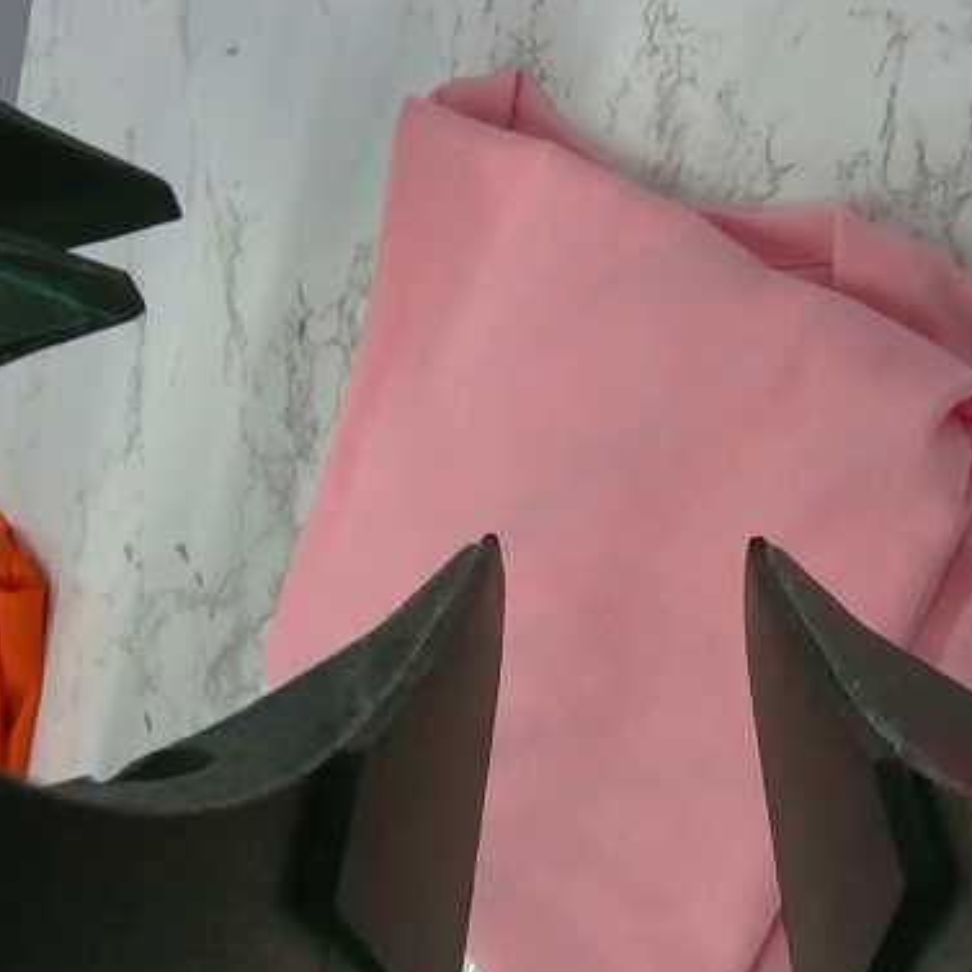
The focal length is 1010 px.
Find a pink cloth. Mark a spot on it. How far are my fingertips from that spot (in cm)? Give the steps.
Where the fingertips would meet: pixel (621, 571), depth ≈ 14.9 cm
Pink cloth: pixel (620, 377), depth ≈ 25.4 cm
Forward = object depth - fingertip depth = 25.4 - 14.9 = 10.5 cm
Right of the fingertips ≈ -0.2 cm
Down from the fingertips ≈ -3.4 cm
Straight-line distance = √(forward² + right² + down²) = √(10.5² + (-0.2)² + (-3.4)²) = 11.0 cm
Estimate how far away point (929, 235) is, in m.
0.22
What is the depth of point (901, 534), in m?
0.20
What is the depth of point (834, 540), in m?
0.21
